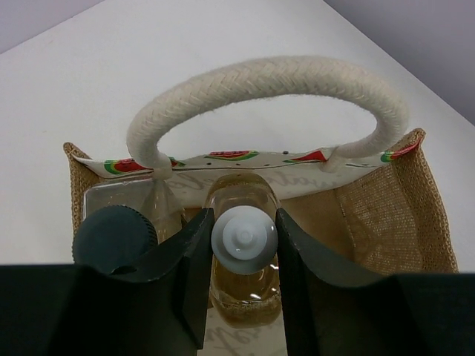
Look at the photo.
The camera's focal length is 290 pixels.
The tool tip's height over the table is 16.4 cm.
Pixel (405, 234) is 11.3 cm above the table.
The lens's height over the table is 31.2 cm.
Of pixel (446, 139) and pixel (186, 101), pixel (446, 139) is lower.
